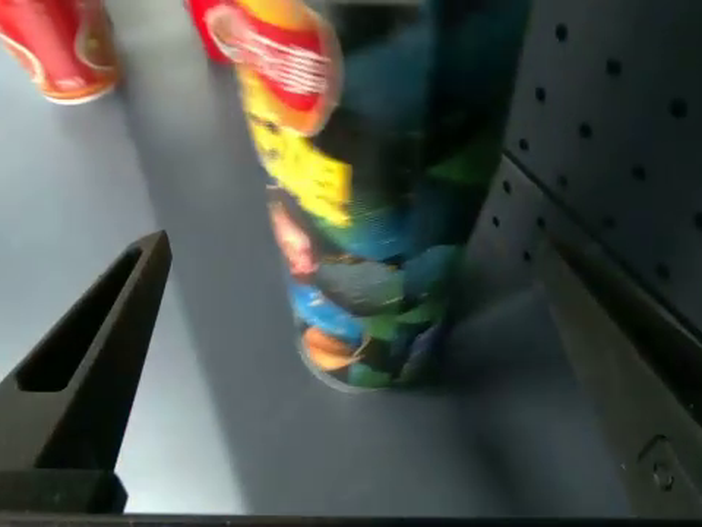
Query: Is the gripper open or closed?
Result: The gripper is open.
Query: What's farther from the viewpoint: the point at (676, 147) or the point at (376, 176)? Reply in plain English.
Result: Of the point at (676, 147) and the point at (376, 176), the camera is farther from the point at (676, 147).
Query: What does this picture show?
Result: A colourful printed cylindrical container stands on a grey surface between two dark gripper fingers, with red items behind it and a panel dotted with small holes on the right.
